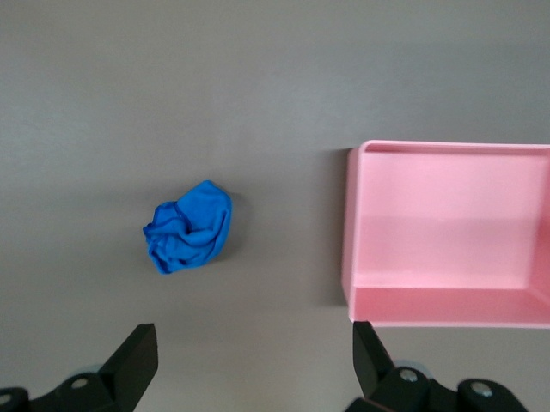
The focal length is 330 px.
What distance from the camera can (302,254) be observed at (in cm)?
52.2

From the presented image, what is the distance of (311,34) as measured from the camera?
463 millimetres

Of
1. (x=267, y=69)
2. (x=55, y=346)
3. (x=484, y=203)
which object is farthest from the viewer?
(x=55, y=346)

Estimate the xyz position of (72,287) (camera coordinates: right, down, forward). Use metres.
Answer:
(-0.328, 0.129, 0.528)

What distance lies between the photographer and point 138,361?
0.13 metres

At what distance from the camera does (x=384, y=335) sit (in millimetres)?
548

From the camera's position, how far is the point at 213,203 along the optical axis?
47.7cm

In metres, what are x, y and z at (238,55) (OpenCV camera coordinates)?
(-0.054, -0.215, 0.468)

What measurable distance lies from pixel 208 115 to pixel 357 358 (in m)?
0.42

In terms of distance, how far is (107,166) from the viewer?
495mm

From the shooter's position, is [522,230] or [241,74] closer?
[241,74]

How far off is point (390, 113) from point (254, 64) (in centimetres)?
20.8

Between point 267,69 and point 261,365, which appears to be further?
point 261,365

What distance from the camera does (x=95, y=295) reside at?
0.53m

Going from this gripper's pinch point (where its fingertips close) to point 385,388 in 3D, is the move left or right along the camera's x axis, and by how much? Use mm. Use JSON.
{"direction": "right", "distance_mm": 43}

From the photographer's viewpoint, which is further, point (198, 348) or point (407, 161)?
point (198, 348)

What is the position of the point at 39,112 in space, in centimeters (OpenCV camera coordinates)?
(-34.6, -13.8, 47.9)

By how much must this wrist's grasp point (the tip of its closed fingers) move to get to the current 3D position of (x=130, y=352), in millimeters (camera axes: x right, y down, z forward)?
(-44, -6, -41)

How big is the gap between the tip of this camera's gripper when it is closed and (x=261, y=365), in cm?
44.4

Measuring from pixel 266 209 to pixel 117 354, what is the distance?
1.292 feet

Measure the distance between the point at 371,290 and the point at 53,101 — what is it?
1.813 feet

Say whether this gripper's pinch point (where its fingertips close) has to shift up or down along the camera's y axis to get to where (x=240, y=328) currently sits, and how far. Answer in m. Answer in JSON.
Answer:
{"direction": "down", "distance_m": 0.139}

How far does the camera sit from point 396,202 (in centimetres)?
50.3

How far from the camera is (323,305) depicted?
1.762ft

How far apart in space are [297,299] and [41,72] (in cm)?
50.7

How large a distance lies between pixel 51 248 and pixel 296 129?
42.4cm

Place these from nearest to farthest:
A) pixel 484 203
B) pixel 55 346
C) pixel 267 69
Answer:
pixel 267 69
pixel 484 203
pixel 55 346
